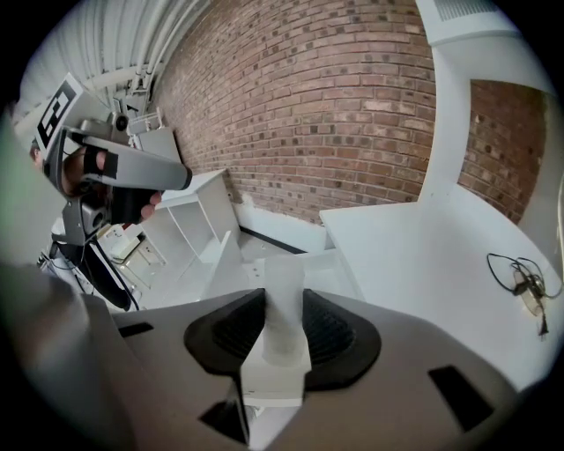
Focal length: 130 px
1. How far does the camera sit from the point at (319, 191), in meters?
0.827
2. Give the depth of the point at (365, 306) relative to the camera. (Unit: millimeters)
69
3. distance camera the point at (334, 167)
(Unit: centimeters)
68.9
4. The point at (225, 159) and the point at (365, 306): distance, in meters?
1.450
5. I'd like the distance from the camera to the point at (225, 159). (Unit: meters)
1.174
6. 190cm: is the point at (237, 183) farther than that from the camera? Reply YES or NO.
NO.
